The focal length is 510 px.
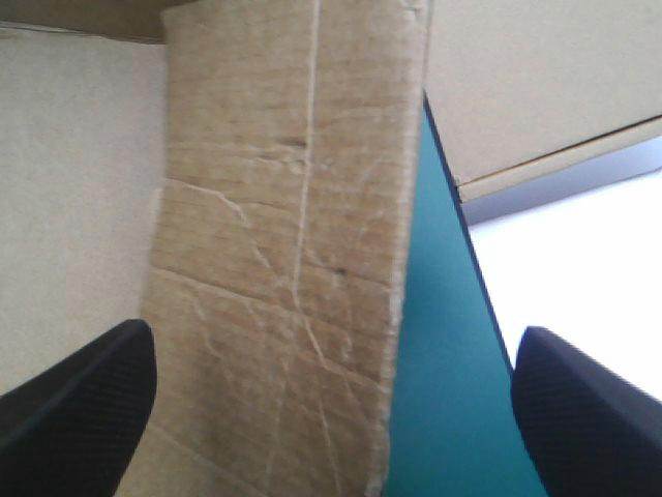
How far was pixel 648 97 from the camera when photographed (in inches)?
8.37

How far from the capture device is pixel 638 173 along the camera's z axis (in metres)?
0.214

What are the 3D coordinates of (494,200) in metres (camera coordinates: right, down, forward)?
(0.070, -0.010, 0.218)

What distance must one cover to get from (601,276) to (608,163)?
0.048m

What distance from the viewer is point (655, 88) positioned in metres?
0.212

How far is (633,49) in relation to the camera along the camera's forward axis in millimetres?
213

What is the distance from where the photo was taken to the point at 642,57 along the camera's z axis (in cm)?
21.2

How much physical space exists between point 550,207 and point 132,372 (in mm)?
177

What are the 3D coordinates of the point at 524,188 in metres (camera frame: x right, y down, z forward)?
(0.082, -0.015, 0.217)

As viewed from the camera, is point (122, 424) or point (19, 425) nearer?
point (19, 425)

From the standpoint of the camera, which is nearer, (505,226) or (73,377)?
(73,377)

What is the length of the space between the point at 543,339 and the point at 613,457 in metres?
0.031

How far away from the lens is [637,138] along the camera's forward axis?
0.698 feet

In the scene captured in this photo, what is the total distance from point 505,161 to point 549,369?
0.424 feet

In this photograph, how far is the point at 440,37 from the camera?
21.7 cm

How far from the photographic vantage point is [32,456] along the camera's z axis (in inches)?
2.95
